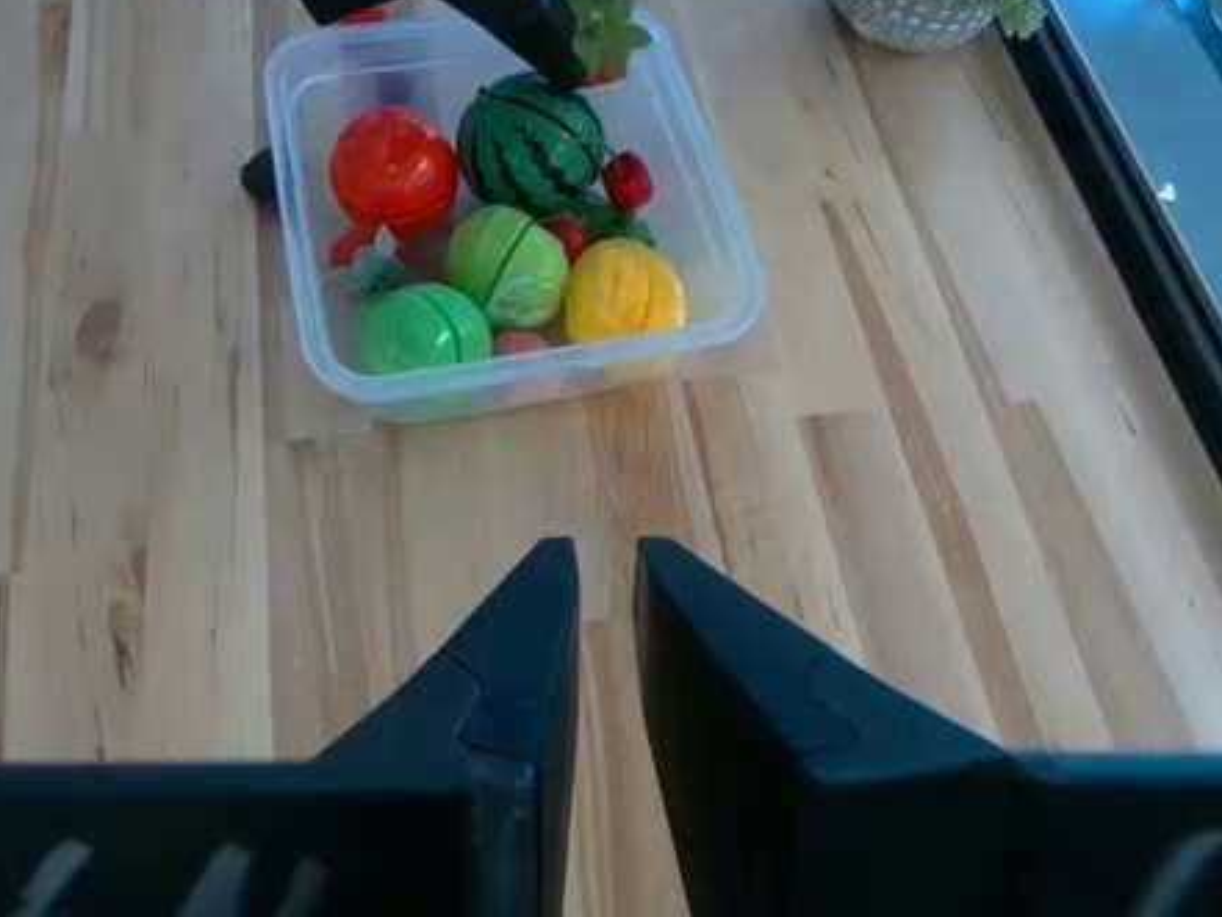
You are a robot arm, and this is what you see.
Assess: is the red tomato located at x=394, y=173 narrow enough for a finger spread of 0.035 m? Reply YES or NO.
NO
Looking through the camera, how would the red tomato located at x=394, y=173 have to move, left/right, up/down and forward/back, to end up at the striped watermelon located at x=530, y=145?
0.061 m to the right / 0.005 m up / 0.025 m back
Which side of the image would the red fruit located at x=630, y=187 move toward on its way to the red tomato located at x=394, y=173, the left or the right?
left
